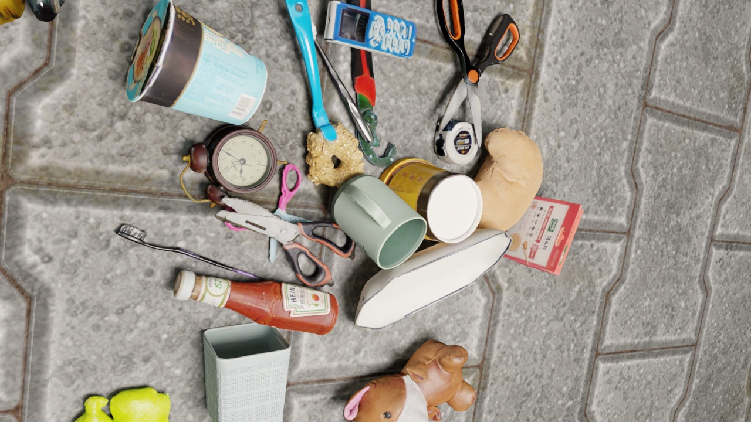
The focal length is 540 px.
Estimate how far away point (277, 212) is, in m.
0.680
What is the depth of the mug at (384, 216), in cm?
67.6
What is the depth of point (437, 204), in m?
0.689
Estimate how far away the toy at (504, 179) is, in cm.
83.0
